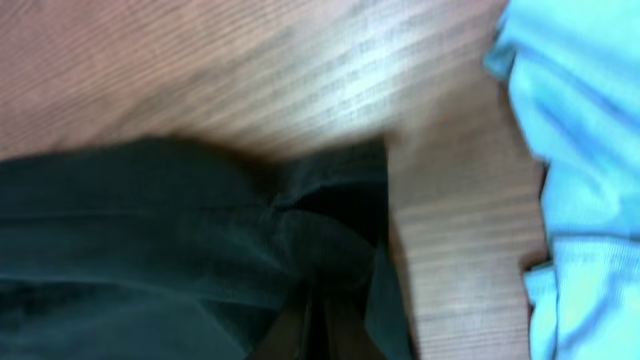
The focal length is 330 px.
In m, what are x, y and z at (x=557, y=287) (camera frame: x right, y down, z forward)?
(0.125, 0.057, 0.167)

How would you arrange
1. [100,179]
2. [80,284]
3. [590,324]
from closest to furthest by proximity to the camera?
[590,324]
[100,179]
[80,284]

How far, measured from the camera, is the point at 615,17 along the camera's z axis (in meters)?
0.14

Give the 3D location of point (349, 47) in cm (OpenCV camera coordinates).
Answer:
(1.7, -7.0, 17.4)

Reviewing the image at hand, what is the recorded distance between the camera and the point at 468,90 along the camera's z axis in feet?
0.54

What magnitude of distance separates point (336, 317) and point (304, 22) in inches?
6.20

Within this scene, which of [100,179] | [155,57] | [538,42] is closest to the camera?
[538,42]

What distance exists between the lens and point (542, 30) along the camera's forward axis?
0.14 meters

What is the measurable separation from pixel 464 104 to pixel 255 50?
0.12m

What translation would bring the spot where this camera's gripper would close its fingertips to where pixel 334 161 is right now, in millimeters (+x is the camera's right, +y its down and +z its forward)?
(10, -45, 97)

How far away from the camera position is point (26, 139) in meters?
0.25

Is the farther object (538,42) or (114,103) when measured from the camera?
(114,103)

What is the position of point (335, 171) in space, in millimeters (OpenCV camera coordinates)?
(11, -4, 189)

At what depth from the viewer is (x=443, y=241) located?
0.19 m

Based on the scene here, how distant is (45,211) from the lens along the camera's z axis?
26.6 centimetres

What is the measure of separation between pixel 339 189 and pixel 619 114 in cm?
13.3

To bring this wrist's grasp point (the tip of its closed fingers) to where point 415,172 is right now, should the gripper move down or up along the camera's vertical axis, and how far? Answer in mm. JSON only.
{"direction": "up", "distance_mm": 38}

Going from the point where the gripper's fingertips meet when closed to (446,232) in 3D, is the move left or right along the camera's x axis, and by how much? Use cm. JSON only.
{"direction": "right", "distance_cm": 7.5}

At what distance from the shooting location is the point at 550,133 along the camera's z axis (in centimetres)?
14.6

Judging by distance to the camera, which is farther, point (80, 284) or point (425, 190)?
point (80, 284)

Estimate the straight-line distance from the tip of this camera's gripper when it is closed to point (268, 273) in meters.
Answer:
0.13

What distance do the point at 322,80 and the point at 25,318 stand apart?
13.58 inches

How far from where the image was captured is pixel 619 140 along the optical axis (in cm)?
13.9

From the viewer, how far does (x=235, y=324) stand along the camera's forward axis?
242 mm

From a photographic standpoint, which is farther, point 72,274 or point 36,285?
point 36,285

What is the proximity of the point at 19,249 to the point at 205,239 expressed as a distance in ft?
0.57

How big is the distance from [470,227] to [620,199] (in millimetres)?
68
